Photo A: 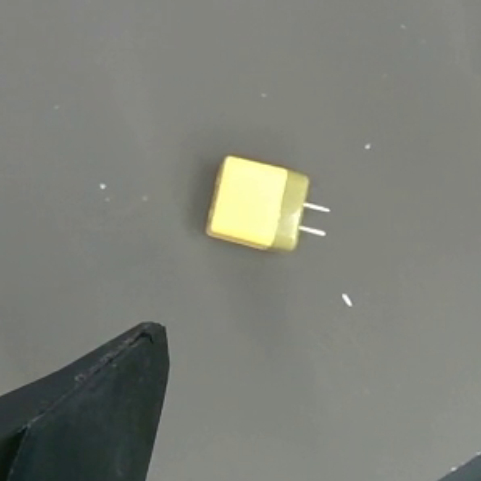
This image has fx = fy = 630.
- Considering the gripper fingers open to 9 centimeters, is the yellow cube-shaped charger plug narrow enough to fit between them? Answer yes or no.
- yes
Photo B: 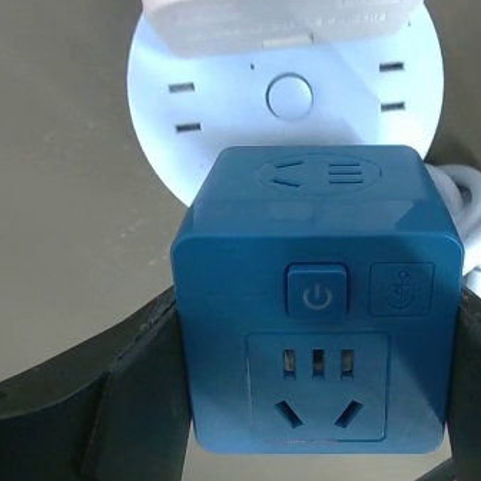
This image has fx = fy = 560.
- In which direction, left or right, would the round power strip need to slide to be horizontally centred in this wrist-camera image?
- left
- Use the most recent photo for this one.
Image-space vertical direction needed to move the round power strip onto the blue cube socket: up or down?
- down
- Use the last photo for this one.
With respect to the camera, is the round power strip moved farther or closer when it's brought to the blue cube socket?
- closer
